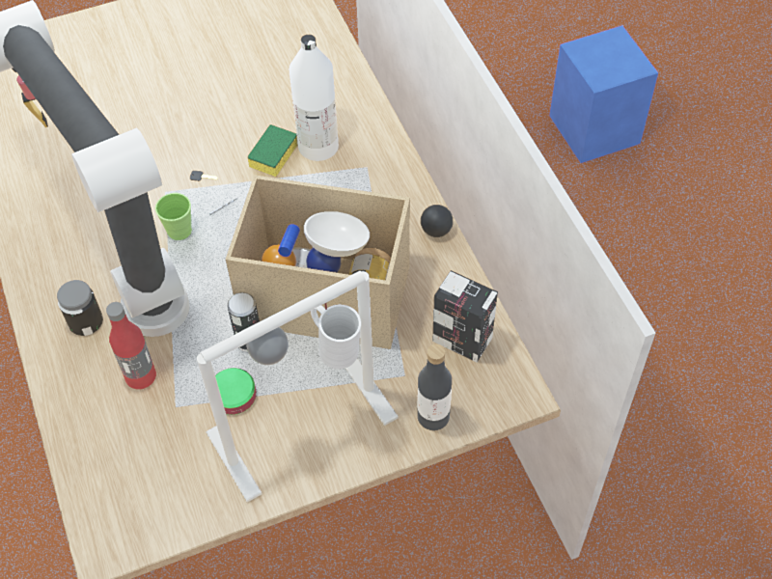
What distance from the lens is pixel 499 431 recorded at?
6.792 ft

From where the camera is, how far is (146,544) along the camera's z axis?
1958mm

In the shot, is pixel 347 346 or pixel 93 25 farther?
pixel 93 25

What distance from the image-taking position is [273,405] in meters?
2.107

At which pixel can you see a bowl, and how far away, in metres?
[336, 234], 2.147 metres

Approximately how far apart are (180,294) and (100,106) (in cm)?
62.4

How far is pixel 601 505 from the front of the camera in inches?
114.84

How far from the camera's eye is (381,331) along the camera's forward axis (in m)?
2.124

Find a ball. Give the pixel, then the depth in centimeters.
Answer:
(436, 220), 227.0 centimeters

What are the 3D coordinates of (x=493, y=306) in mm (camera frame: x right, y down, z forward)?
(197, 31, 2071)

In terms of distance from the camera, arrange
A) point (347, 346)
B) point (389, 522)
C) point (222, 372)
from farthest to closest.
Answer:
point (389, 522) > point (222, 372) > point (347, 346)

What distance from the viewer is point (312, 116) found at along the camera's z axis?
7.634ft

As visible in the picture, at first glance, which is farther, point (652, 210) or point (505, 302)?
point (652, 210)

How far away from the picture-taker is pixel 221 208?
7.773ft

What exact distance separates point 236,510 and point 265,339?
0.389 meters

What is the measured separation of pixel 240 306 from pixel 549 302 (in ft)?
2.226

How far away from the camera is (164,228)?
230.6 centimetres

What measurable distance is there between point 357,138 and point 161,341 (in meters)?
0.638

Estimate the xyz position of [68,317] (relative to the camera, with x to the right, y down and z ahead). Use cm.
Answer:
(-60.3, 5.2, 214.3)
